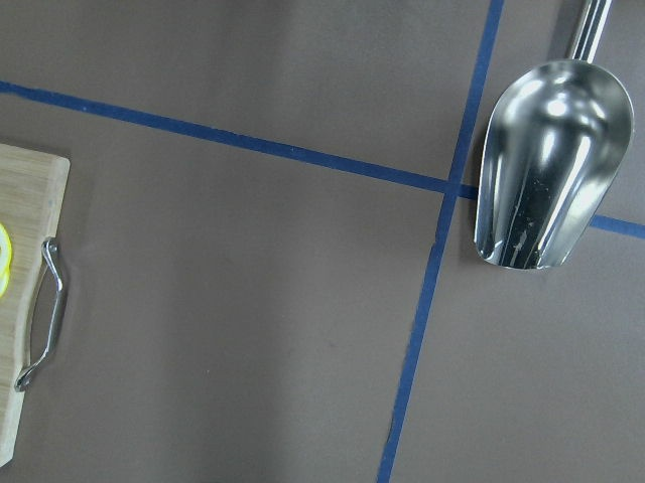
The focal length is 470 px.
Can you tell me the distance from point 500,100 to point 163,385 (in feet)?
1.078

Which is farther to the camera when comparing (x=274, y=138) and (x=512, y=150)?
(x=274, y=138)

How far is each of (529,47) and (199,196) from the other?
0.903 ft

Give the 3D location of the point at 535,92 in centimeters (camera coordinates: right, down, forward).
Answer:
(14.5, -10.1, 31.8)

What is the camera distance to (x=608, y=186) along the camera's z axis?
32.6 centimetres

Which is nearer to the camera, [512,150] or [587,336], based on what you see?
[512,150]

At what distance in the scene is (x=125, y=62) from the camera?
35.4 cm

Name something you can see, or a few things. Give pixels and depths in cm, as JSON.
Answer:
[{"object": "metal scoop", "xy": [549, 162], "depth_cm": 32.2}]

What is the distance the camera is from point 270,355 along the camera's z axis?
36.1cm

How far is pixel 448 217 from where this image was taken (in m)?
0.357

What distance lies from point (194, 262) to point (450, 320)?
0.203m

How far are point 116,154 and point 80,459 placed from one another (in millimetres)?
241

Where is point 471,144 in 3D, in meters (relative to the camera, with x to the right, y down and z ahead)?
(0.112, -0.073, 0.355)

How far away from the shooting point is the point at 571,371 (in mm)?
360

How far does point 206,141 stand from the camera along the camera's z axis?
0.356 metres

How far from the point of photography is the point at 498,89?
0.353 metres

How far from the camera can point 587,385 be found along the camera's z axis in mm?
360
